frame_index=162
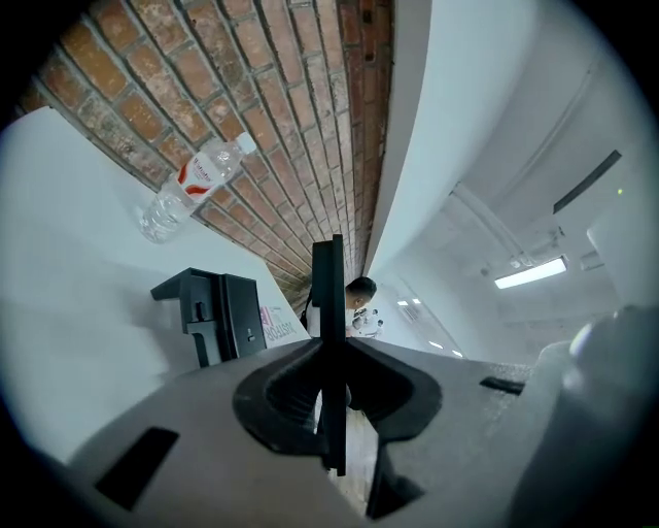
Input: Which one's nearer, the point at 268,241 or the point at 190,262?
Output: Should be the point at 190,262.
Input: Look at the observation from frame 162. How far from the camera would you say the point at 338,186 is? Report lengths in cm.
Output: About 62.1 cm.
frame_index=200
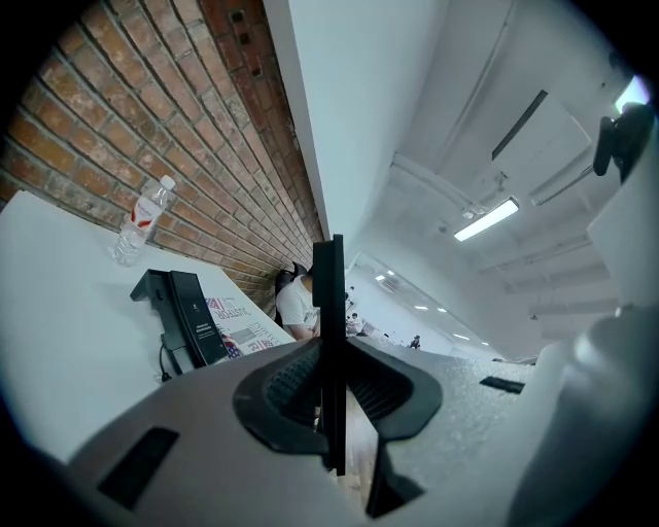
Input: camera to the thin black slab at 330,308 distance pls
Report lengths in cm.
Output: 10.1 cm, roughly.
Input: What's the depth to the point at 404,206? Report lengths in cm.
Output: Around 276.0 cm.
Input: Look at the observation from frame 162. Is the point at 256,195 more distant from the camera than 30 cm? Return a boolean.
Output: true
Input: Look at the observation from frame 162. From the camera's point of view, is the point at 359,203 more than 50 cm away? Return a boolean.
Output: true
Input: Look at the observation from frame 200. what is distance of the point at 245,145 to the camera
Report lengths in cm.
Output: Depth: 44.8 cm.
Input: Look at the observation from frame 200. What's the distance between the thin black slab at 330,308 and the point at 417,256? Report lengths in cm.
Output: Approximately 354.3 cm.
